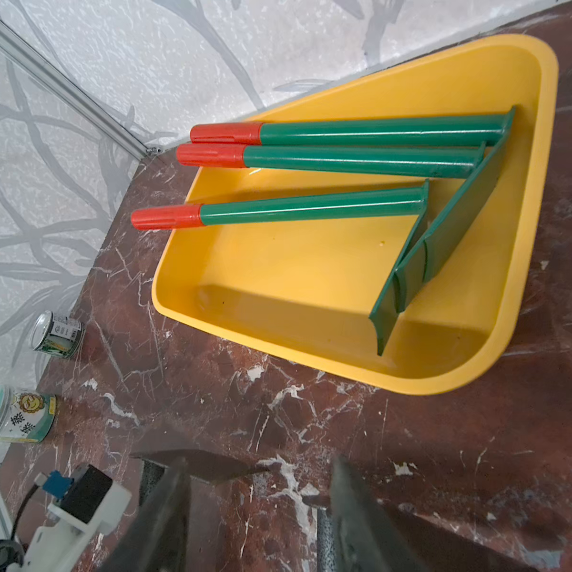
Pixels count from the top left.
Quick check: fingertips to the red grip at x=178, y=215, along the approach axis, how far?
31.2 cm
sideways move needed to align with the red grip at x=178, y=215?
9.8 cm left
